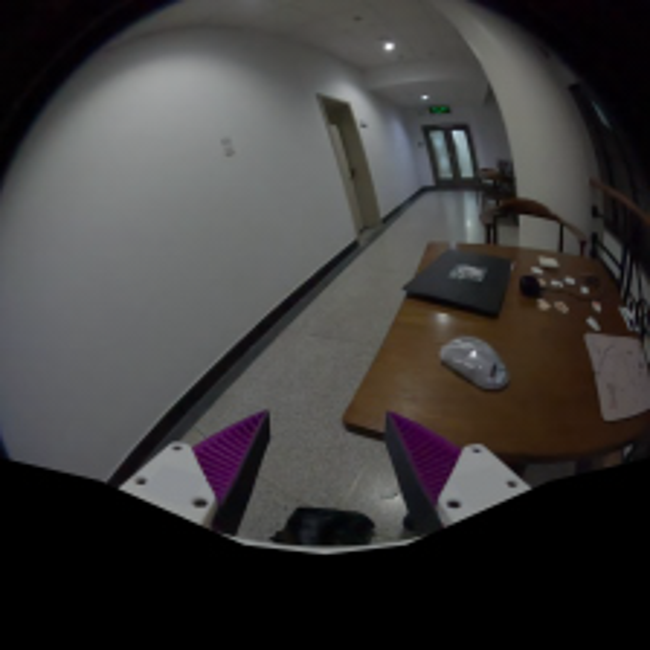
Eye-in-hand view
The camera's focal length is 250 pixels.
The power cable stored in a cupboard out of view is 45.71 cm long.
**Question:** Quick one: depth of pixel x=343, y=129? Measure in feet.
**Answer:** Maybe 9.6 ft.

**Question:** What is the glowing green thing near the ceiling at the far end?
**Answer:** It looks like a lit exit sign.

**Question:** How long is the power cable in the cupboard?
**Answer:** 45.71 cm

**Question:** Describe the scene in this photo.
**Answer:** A gripper with purple ribbed fingers points down an indoor corridor with white walls and a speckled pale floor. On the right, a wooden table holds several items. A doorway is on the left, and double doors stand at the far end beneath a green sign.

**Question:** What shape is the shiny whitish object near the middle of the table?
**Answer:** It is a rounded oval, like a computer mouse.

